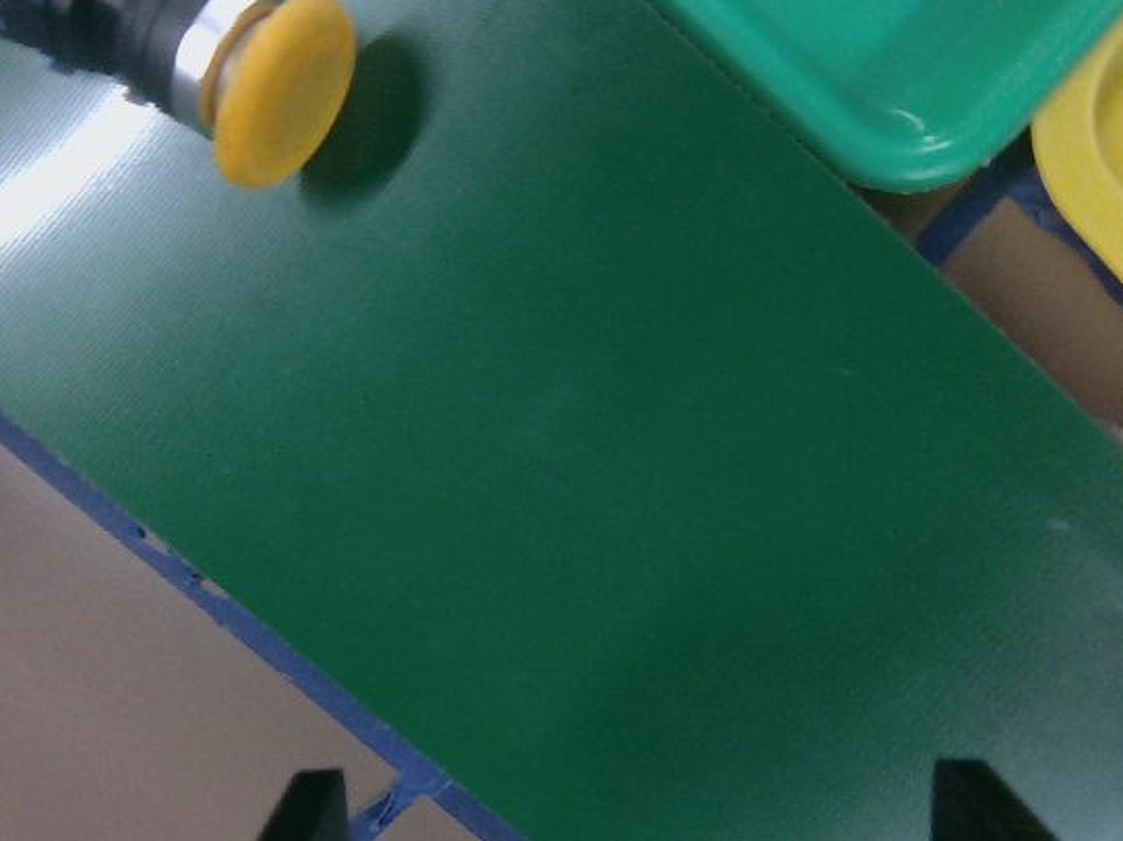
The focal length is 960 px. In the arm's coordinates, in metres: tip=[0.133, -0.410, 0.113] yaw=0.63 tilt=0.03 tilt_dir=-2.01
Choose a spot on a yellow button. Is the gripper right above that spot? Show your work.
Yellow button: pixel (290, 77)
Going straight down, the gripper lands at: (624, 675)
Offset right in the image ~ -0.056 m
Offset up in the image ~ 0.120 m
Image right, in the arm's axes = (cos(yaw), sin(yaw)) = (cos(0.63), sin(0.63)) = (0.808, 0.589)
Image up, in the arm's axes = (-sin(yaw), cos(yaw)) = (-0.589, 0.808)
Move = offset right * image right + offset up * image up = -0.056 * (0.808, 0.589) + 0.120 * (-0.589, 0.808) = (-0.116, 0.064) m
New position = tip + move = (0.133, -0.410) + (-0.116, 0.064) = (0.017, -0.346) m
Length of the move = sqrt((-0.116)**2 + 0.064**2) = 0.132 m
Lined up (within 0.02 m)? 0.132 >= 0.02, so no
